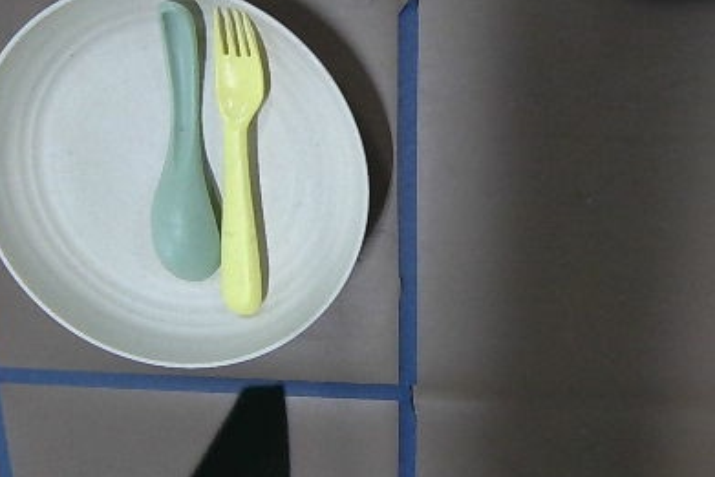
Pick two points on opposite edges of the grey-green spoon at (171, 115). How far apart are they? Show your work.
Actual size ≈ 14.4 cm
Edge pixels: (160, 12), (190, 278)
Size in the image = sqrt((190 - 160)^2 + (278 - 12)^2) = 268 px
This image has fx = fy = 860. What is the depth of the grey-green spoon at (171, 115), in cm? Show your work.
Distance from the camera = focal length * actual size / size in the image = 860 * 14.4 / 268 = 46.2 cm
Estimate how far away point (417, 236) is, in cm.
45.6
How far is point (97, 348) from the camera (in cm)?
48.9
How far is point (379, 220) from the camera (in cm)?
45.6
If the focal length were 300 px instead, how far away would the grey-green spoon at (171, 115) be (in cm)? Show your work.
Distance from the camera = focal length * actual size / size in the image = 300 * 14.4 / 268 = 16.1 cm
